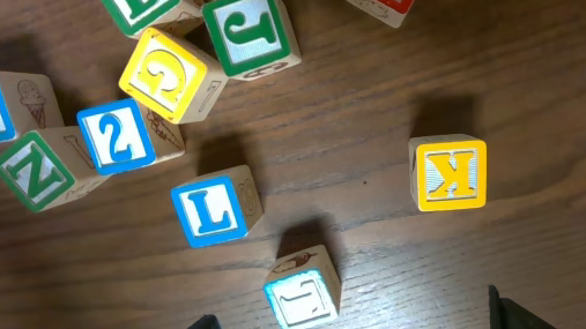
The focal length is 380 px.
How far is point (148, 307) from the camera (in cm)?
22.3
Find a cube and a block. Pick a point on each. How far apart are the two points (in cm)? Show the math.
Cube: at (446, 156), depth: about 16.2 cm
Block: at (249, 21), depth: about 15.1 cm
Gap in the image plane: about 9.9 cm
Depth gap = 16.2 - 15.1 = 1.1 cm
Total distance = sqrt(gap in the image plane^2 + depth gap^2) = sqrt(9.9^2 + 1.1^2) = 10.0 cm
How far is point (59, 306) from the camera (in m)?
0.225
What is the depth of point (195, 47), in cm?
16.8
